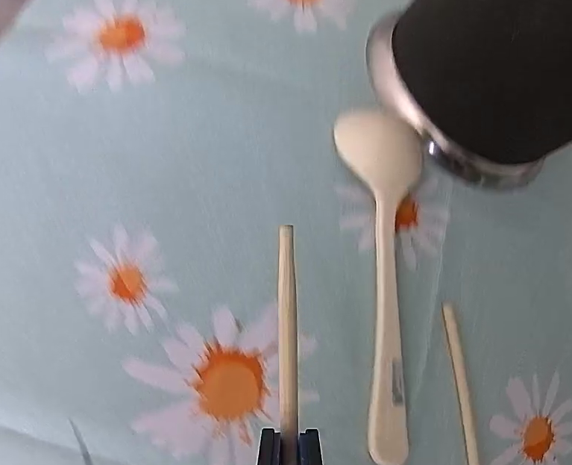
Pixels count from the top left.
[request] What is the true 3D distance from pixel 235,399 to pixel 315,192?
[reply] Close to 88 mm.
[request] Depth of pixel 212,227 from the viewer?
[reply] The depth is 173 mm.
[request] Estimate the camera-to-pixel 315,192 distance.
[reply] It's about 189 mm away.
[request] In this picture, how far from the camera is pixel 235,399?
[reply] About 156 mm from the camera.
